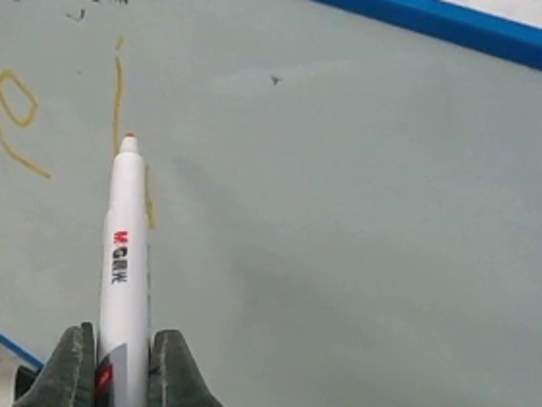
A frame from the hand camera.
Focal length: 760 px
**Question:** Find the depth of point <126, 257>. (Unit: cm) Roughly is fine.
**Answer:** 15 centimeters

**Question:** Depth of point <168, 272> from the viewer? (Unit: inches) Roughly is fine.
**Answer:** 10 inches

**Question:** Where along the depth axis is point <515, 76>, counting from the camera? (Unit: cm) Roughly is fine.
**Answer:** 16 centimeters

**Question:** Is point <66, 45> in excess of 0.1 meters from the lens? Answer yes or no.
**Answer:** Yes

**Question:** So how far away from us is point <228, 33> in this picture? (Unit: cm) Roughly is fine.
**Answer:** 19 centimeters

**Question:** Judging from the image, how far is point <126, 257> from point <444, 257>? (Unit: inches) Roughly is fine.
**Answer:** 3 inches

